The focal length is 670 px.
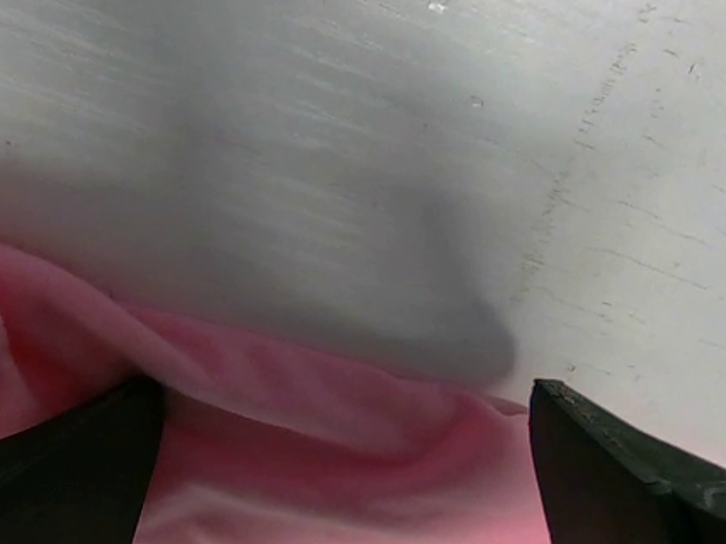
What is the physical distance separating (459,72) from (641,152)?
0.137ft

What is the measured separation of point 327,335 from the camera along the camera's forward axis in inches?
5.86

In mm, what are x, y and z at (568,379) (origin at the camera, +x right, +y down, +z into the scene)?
(51, 27, 164)

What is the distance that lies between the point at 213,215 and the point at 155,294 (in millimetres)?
22

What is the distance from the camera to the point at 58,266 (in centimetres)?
13.2

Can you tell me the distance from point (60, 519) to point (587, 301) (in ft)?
0.38

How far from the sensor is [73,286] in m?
0.13

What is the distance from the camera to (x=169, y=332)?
0.459 feet

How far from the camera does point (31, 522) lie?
0.09 metres

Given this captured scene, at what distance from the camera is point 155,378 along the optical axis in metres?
0.14

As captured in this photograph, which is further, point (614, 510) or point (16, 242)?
point (16, 242)

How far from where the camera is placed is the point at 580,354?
16.0cm

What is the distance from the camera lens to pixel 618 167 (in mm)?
135

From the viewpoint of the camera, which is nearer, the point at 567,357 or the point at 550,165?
the point at 550,165

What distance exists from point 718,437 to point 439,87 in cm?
13.1

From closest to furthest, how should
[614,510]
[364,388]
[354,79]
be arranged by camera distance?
[614,510], [354,79], [364,388]

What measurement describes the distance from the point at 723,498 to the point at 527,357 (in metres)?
0.08

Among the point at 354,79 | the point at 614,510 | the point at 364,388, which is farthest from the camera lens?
the point at 364,388

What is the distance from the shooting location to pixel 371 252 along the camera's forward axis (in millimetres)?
139

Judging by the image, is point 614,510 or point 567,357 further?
point 567,357

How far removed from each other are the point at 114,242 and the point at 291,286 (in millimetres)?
36

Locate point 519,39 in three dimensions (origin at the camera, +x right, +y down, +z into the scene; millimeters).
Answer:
(28, -41, 120)

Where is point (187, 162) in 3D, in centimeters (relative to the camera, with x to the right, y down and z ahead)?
(-3.2, -2.0, 12.4)
